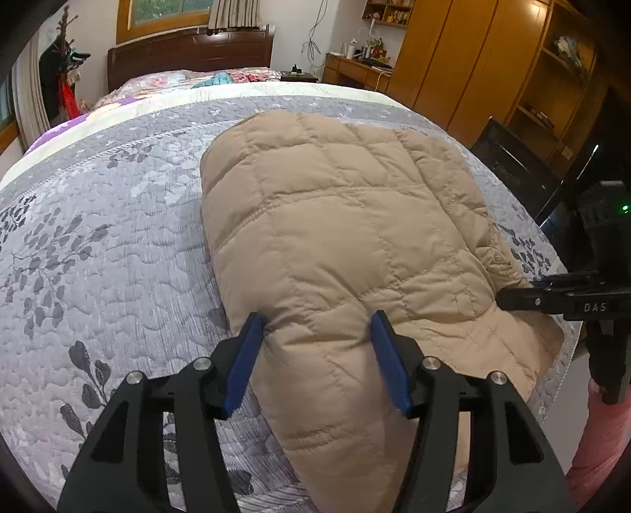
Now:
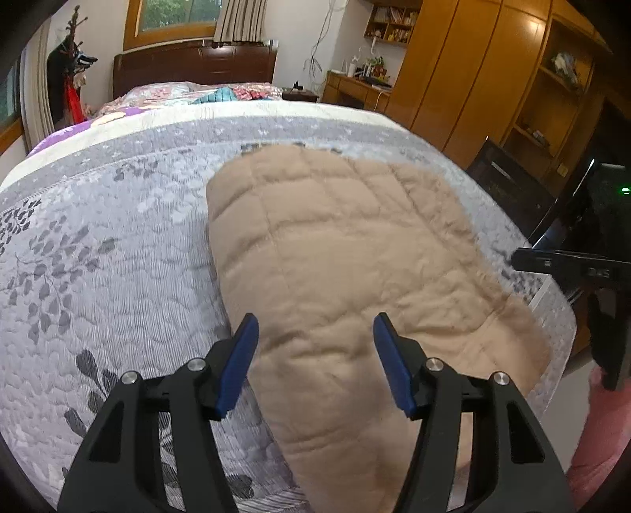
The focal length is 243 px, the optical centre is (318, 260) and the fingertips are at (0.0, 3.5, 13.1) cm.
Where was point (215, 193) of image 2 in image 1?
[207, 167]
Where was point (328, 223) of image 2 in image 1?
[329, 192]
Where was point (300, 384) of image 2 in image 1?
[298, 374]
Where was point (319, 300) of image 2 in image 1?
[318, 280]
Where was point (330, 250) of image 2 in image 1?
[330, 224]
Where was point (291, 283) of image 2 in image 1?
[287, 260]
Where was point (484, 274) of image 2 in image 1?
[497, 251]
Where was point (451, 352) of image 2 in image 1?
[458, 337]
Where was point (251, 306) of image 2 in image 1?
[245, 285]
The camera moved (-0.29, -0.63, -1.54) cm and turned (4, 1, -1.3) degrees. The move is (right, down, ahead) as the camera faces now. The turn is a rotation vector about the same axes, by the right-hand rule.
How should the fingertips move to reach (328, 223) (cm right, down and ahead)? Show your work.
In image 1: (329, 192)
Lens distortion: too large to triangulate
Estimated depth: about 17.2 cm
Right of the camera = (x - centre x) * depth / focal length = (328 - 318) * 17.2 / 243 = 0.7 cm
Down from the camera = (y - centre y) * depth / focal length = (223 - 260) * 17.2 / 243 = -2.6 cm
Offset = (right, down, depth) - fingertips = (0.7, -2.6, 17.2) - (0.0, 3.5, 13.1) = (0.7, -6.1, 4.1) cm
If I closed now, would that point be between the fingertips? no
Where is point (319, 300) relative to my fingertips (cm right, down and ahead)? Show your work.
In image 1: (318, 280)
Lens distortion: small
Without the rotation = (318, 280) rotated by (-4, -1, 1.3) degrees = (313, 297)
Shift in x = 313 - 319 = -6 px, too small to triangulate
Estimated depth: about 13.5 cm
Right of the camera = (x - centre x) * depth / focal length = (319 - 318) * 13.5 / 243 = 0.1 cm
Down from the camera = (y - centre y) * depth / focal length = (300 - 260) * 13.5 / 243 = 2.2 cm
Offset = (right, down, depth) - fingertips = (0.1, 2.2, 13.5) - (0.0, 3.5, 13.1) = (0.1, -1.3, 0.4) cm
If I closed now, would that point be between the fingertips? maybe
